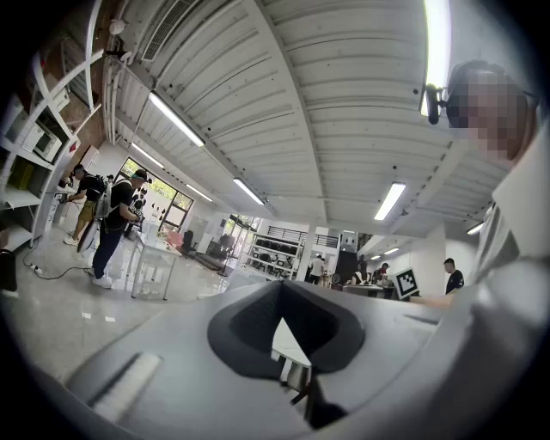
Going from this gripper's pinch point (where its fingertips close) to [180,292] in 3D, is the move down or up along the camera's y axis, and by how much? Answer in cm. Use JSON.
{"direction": "down", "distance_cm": 144.8}

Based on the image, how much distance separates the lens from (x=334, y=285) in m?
2.956

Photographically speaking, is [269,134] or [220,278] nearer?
[269,134]

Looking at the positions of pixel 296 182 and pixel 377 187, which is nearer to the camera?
pixel 377 187

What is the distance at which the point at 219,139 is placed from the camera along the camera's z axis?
216.9 cm

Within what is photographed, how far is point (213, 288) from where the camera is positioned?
9.684 feet

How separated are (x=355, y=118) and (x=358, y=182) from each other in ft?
4.164

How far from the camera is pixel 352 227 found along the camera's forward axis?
372.2 cm

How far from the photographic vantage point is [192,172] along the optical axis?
12.011 ft

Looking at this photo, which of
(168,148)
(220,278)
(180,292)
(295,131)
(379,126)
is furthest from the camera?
(220,278)

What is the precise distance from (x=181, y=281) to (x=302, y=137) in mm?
3813

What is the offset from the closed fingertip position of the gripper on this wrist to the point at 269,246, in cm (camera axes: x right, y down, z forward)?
(-28.9, 86.1, 402.4)

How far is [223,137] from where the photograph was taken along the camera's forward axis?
2087 millimetres

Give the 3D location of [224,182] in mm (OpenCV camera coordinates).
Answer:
(-1696, -1137, 3850)

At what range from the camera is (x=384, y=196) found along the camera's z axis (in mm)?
2189

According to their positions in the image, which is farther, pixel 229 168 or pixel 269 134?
pixel 229 168

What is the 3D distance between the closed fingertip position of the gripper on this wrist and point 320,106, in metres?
1.822

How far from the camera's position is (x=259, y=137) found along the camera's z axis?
192.3cm

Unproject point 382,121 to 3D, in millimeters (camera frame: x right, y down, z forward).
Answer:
(1238, -1145, 1047)

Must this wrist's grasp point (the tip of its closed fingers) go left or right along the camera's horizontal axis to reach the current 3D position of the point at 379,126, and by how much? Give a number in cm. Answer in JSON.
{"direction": "right", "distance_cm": 122.6}

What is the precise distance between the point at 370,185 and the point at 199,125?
3410 millimetres

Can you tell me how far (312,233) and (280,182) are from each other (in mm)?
2113

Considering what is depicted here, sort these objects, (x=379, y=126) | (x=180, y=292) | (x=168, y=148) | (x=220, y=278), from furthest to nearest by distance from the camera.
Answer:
(x=220, y=278) > (x=168, y=148) > (x=180, y=292) > (x=379, y=126)

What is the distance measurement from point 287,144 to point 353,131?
1.018 meters

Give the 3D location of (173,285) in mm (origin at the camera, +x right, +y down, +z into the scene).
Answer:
(-2218, 1432, 2094)

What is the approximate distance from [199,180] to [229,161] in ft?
6.486

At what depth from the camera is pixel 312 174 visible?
2.418m
